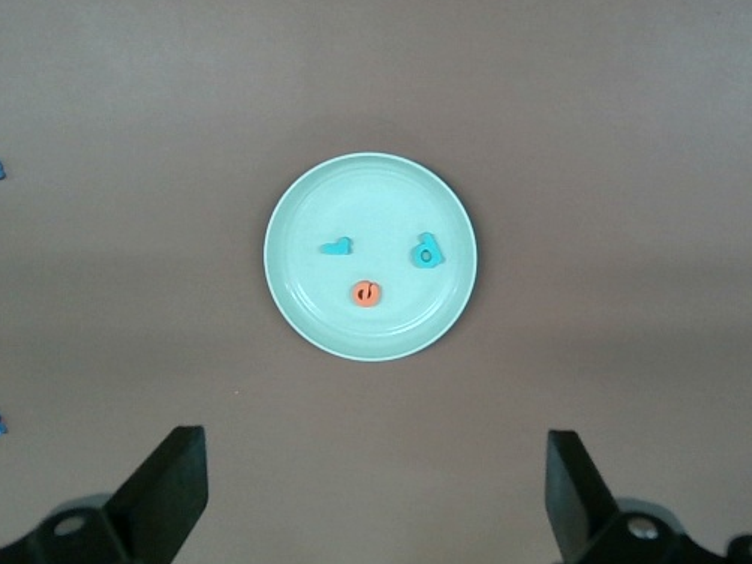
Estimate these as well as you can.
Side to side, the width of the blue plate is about 19.8 centimetres.
